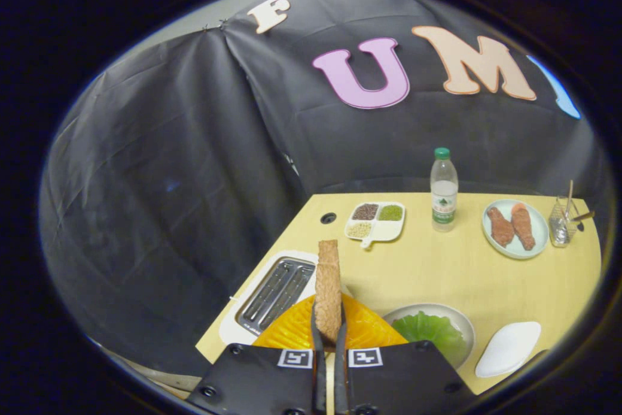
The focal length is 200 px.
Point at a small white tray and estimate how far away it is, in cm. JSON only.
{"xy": [386, 229], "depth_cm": 48.6}
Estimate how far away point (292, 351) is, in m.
0.063
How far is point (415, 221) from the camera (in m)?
0.487
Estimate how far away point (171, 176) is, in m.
0.473
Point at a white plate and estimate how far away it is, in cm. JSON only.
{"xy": [436, 309], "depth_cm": 27.1}
